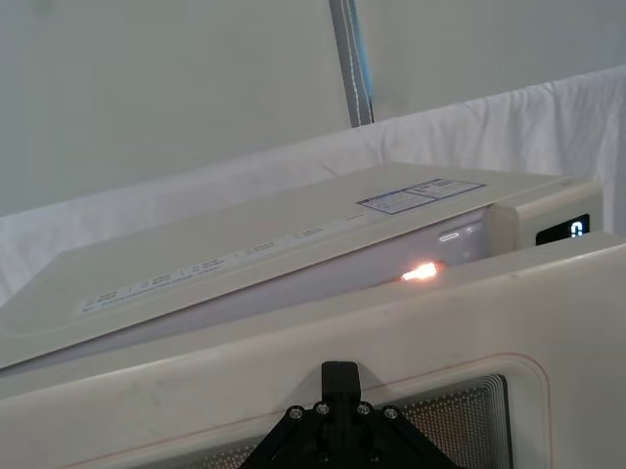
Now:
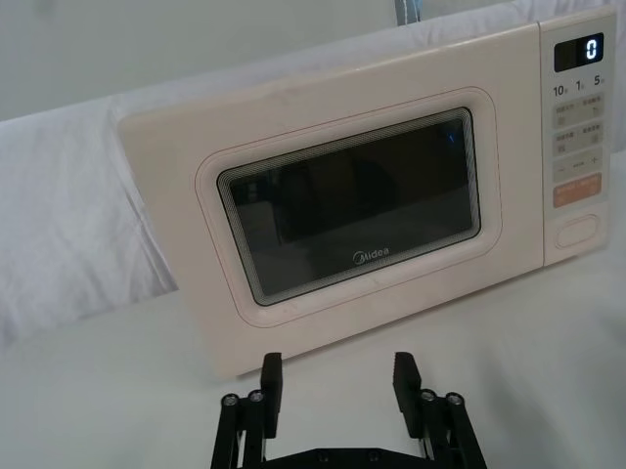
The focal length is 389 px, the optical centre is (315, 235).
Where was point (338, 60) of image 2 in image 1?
[281, 170]
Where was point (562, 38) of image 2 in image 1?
[547, 224]
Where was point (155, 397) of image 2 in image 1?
out of view
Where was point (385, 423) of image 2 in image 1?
out of view
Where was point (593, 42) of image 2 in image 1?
[578, 224]
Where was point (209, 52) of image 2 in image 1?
[138, 141]
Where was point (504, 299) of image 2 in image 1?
out of view
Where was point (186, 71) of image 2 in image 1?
[110, 163]
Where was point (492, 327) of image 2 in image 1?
out of view
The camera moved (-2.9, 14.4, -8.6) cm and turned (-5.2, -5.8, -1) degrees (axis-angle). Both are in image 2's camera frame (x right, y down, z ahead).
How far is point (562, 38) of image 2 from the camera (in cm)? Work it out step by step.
Match in image 1: (547, 224)
Lens distortion: small
With the camera's turn undone = (547, 224) rotated by (5.2, 5.8, 1) degrees = (606, 191)
Disparity in y = 191 - 38 = 153 px
Pixels from centre = 191 - 235 = -44 px
Depth = (focal length * move down - pixels from centre * move ahead) / disparity = (389 * 14.4 - (-44) * (-8.6)) / 153 = (5601.6 - 378.4) / 153 = 5223.2 / 153 = 34.1 cm
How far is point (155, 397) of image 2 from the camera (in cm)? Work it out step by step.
Match in image 1: out of view, so can't triangulate
Depth by eye: about 38.1 cm
